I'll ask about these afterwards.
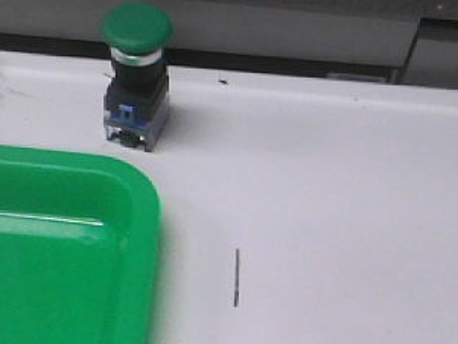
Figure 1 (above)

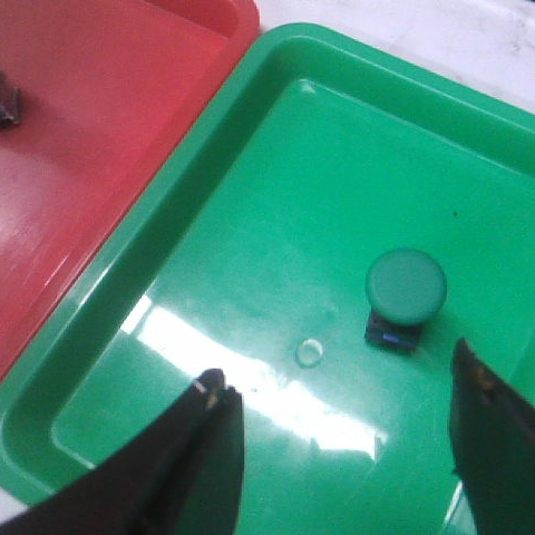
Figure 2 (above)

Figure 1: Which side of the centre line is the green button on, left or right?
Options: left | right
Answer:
left
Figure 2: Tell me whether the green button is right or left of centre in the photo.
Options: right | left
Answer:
right
